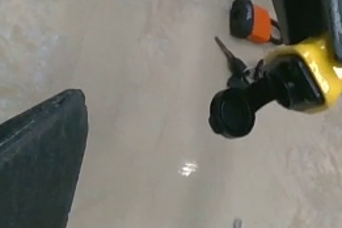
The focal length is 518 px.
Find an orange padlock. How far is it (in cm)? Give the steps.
Pixel: (260, 24)
Edge pixels: (250, 40), (260, 6)
Span in the image = sqrt((260 - 250)^2 + (40 - 6)^2) = 35 px
Actual span: about 4.1 cm
Distance = focal length * actual span / span in the image = 518 * 4.1 / 35 = 60.7 cm
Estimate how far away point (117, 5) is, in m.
0.502
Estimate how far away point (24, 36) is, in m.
0.434
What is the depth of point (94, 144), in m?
0.422
